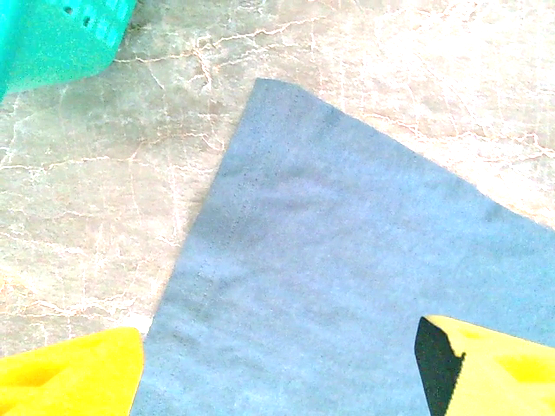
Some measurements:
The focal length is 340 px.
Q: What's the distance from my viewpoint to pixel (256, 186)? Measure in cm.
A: Seen from the camera, pixel (256, 186) lies at a depth of 15.7 centimetres.
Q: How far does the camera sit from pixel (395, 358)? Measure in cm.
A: The scene depth at pixel (395, 358) is 17.3 centimetres.
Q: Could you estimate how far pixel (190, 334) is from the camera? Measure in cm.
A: From the lens, pixel (190, 334) is about 17.0 centimetres away.
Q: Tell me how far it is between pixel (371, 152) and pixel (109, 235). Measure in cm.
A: Pixel (109, 235) lies at a distance from pixel (371, 152) of about 12.8 centimetres.
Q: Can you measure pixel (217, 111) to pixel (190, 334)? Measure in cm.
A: Pixel (217, 111) and pixel (190, 334) are 10.9 centimetres apart.
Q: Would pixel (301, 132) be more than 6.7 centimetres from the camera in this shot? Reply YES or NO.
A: YES
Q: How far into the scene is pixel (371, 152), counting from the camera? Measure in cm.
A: Pixel (371, 152) appears at a camera distance of 15.5 centimetres.
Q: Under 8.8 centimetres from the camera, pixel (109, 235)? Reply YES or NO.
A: NO
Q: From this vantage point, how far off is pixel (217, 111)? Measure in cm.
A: The camera sees pixel (217, 111) at a depth of 15.1 centimetres.
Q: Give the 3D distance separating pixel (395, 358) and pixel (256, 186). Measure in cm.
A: A straight line from pixel (395, 358) to pixel (256, 186) would be 11.2 centimetres long.
